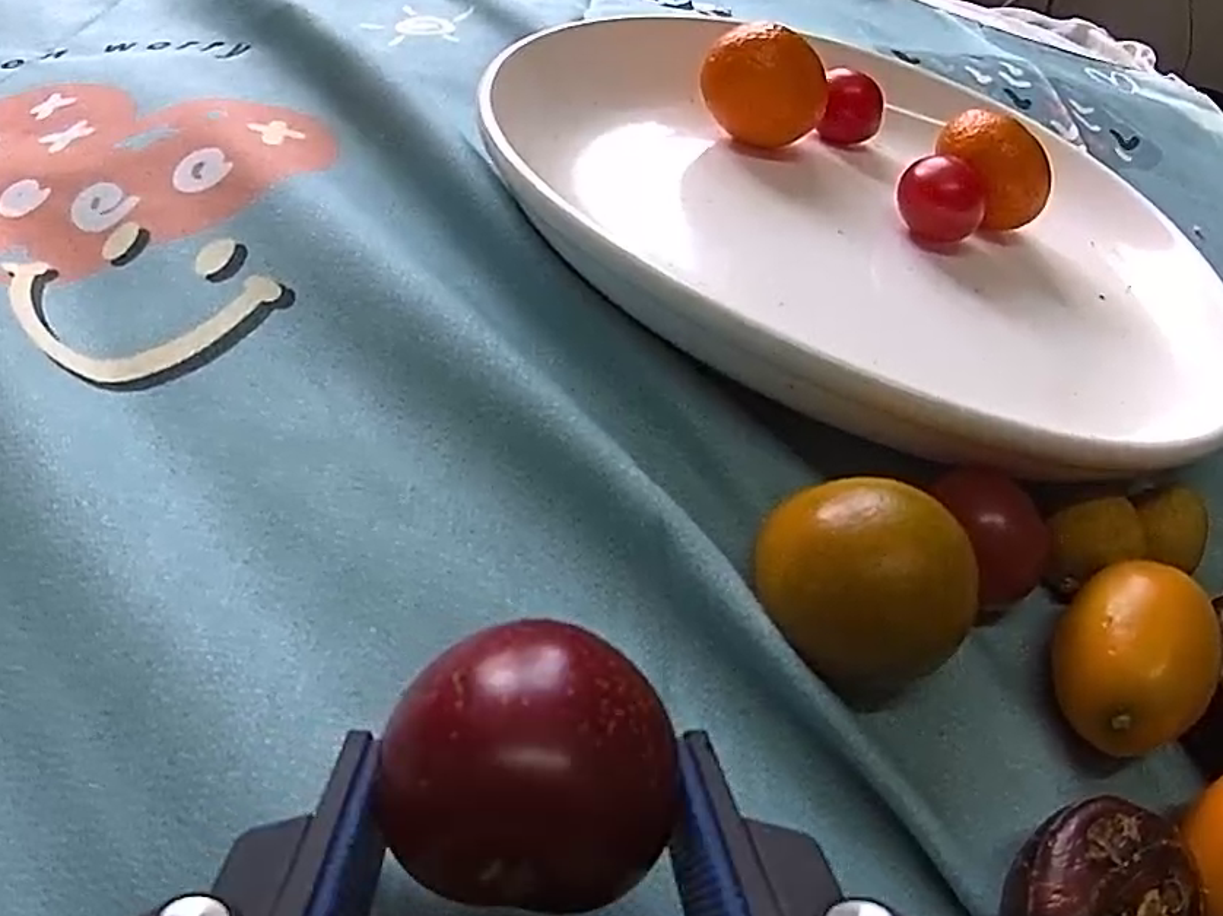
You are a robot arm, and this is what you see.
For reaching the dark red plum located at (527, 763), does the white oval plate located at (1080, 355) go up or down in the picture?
down
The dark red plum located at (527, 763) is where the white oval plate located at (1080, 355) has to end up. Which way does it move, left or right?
left
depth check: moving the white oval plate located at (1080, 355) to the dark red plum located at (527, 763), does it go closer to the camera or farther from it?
closer
